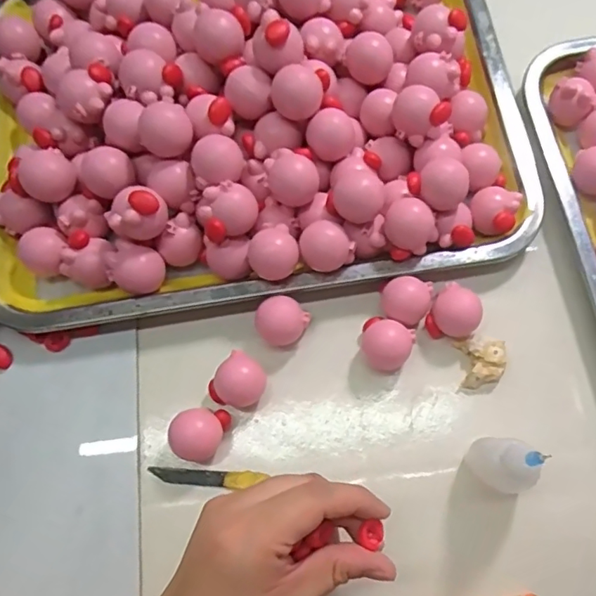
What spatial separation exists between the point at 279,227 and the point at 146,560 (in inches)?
8.07

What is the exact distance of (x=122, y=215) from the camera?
0.306 meters

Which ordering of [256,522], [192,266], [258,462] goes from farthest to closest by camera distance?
[192,266], [258,462], [256,522]

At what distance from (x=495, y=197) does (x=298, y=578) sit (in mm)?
245

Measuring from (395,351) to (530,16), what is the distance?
466mm

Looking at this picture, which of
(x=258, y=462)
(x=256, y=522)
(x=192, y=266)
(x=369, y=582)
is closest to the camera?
(x=256, y=522)

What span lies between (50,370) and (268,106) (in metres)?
0.208

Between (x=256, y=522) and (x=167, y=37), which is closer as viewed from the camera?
(x=256, y=522)

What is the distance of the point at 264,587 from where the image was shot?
0.214 metres

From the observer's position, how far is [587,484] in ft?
0.938

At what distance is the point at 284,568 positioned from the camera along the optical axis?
223 millimetres

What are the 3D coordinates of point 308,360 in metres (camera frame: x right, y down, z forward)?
(0.007, 0.039, 0.330)

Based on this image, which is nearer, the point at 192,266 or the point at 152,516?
the point at 152,516

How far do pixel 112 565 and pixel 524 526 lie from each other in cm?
23.4

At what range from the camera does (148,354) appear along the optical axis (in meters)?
0.341

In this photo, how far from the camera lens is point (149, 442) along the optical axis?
12.60 inches

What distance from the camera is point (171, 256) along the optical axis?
33.8 cm

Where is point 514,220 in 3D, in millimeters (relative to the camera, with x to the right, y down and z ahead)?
(133, -47, 319)

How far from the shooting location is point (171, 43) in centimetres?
35.8

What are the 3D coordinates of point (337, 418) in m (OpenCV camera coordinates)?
(0.025, 0.074, 0.319)

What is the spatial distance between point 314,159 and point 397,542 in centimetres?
23.1

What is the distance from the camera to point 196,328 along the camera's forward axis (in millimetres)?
344

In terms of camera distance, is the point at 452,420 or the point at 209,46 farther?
the point at 209,46
